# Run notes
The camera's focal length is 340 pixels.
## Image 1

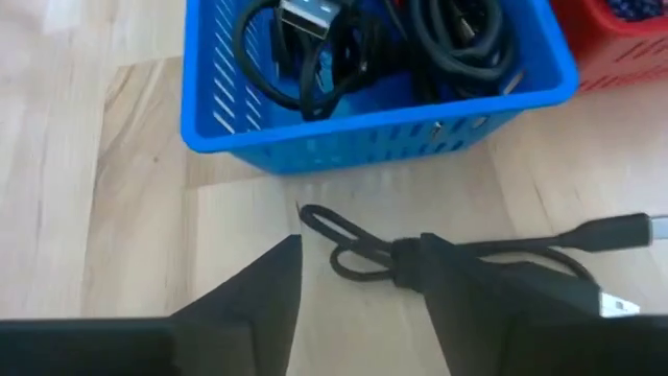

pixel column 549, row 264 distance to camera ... 5 inches
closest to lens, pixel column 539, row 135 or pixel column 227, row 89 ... pixel column 227, row 89
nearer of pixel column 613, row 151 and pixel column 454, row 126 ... pixel column 454, row 126
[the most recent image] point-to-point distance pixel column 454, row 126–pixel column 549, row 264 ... 3 inches
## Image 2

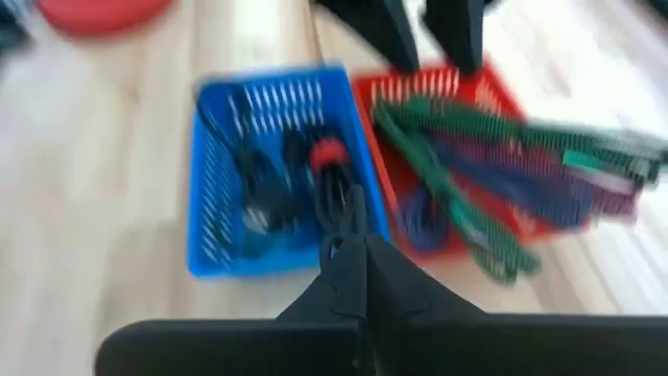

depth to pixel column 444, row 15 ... 8 inches
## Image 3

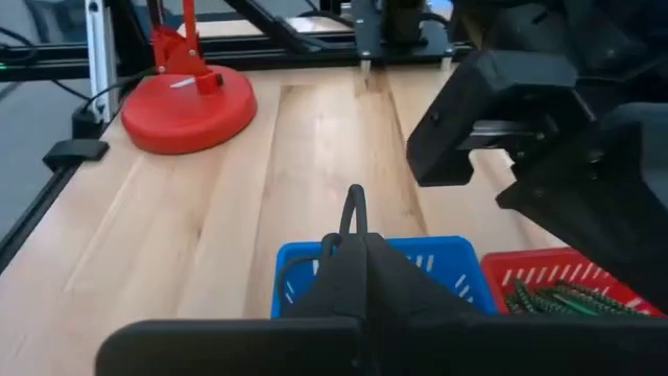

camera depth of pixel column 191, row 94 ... 15 inches
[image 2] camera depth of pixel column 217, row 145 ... 10 inches
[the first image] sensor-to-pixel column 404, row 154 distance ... 6 inches
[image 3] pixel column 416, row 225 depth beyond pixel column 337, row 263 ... 8 inches
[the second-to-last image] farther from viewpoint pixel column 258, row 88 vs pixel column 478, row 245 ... pixel column 258, row 88
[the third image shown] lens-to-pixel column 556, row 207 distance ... 5 inches
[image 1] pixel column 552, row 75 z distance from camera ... 4 inches
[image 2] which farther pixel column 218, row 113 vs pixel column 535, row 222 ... pixel column 218, row 113
